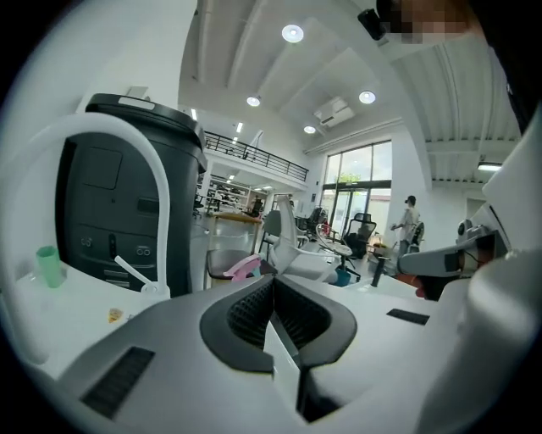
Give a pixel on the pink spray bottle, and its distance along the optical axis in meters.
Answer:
(243, 267), 0.230 meters

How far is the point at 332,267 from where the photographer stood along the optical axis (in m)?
0.755

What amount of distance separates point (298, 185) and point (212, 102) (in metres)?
5.556

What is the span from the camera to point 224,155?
16.109 ft

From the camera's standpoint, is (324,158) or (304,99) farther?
(324,158)

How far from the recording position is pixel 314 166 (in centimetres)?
639.7

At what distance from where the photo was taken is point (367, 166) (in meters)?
4.201

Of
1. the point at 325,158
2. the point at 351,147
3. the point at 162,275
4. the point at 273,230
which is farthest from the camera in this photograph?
the point at 325,158

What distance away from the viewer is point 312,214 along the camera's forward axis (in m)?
5.701

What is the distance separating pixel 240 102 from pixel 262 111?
1.014 m

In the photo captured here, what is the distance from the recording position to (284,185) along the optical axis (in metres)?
6.537

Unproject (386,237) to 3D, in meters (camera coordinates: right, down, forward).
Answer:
(3.572, 0.710, 3.162)

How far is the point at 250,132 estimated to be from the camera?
210.44 inches

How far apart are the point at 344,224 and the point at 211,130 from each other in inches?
279.45

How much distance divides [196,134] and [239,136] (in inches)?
240.51

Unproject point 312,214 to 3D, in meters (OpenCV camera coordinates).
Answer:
(1.893, -0.003, 5.686)

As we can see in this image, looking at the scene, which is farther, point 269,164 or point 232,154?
point 269,164

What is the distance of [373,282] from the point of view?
0.598 metres
